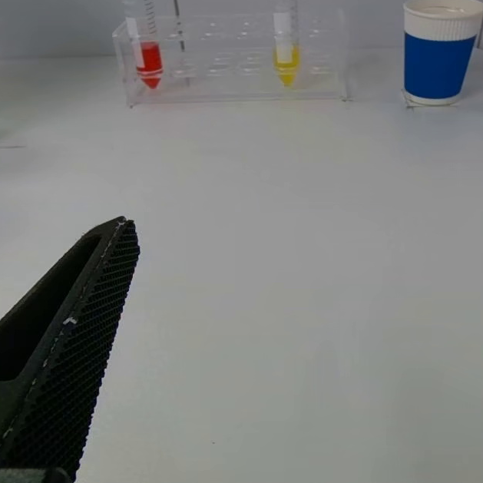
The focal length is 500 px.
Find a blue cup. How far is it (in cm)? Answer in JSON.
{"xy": [442, 18], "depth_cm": 45.3}
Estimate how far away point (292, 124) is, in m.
0.487
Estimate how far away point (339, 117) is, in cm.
50.0
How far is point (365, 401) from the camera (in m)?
0.242
